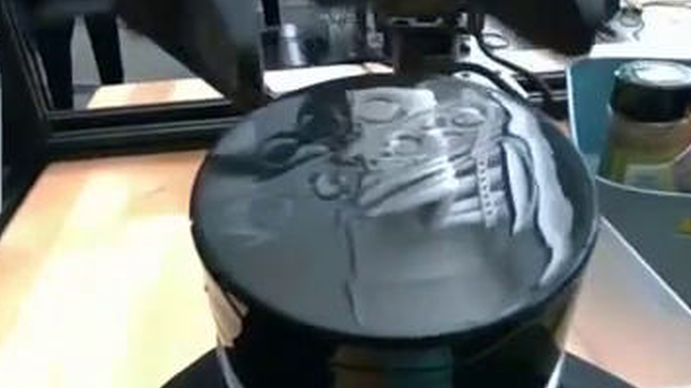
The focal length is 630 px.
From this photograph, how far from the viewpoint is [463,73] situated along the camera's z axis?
584 millimetres

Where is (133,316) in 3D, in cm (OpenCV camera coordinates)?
(-13.0, 7.5, 37.6)

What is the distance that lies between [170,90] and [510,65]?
13.77 inches

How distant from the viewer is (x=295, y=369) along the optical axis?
6.4cm

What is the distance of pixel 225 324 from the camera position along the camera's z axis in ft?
0.226

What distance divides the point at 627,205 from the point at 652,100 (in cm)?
7.7

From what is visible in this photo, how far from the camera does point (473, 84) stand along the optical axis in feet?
0.293

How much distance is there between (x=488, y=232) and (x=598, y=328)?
0.294 m

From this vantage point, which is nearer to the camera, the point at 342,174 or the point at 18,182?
the point at 342,174

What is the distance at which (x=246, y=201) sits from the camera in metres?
0.073

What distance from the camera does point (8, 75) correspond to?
52.3cm

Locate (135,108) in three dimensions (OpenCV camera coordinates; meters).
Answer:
(-0.201, -0.081, 0.604)

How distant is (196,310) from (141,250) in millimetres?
84

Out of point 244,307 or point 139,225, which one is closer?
point 244,307

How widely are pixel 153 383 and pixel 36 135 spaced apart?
1.043 ft

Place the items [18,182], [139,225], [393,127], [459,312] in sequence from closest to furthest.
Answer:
1. [459,312]
2. [393,127]
3. [139,225]
4. [18,182]

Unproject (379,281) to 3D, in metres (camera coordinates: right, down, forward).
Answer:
(0.003, 0.009, 0.063)

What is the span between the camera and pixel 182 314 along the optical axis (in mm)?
377

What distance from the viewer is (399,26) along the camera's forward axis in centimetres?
56.3

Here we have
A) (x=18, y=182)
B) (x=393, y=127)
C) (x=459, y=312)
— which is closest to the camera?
(x=459, y=312)

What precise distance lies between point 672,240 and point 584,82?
0.527ft

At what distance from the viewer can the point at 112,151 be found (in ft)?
1.866
